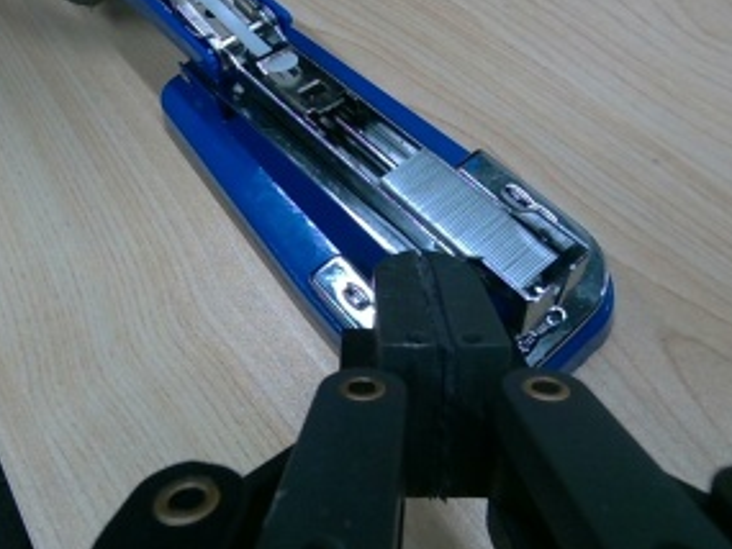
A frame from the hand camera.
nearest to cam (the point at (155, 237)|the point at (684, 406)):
the point at (684, 406)
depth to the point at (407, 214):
4.6 in
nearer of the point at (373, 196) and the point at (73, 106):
the point at (373, 196)
